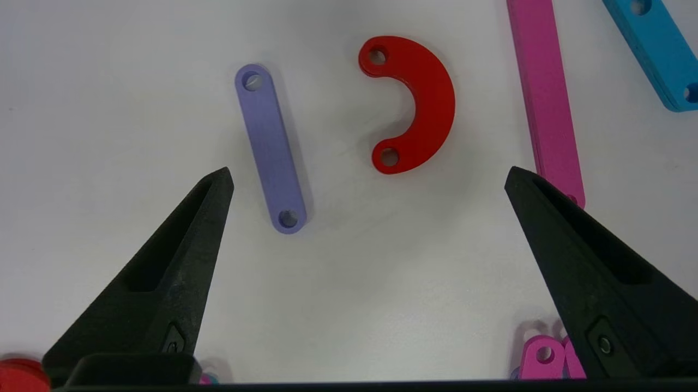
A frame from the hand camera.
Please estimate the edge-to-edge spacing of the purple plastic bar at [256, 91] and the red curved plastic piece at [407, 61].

3.9 cm

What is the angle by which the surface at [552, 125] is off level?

1°

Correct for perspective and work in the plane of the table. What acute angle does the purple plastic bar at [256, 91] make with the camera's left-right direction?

76°

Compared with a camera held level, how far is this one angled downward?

86°

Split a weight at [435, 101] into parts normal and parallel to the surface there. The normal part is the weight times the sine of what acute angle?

89°

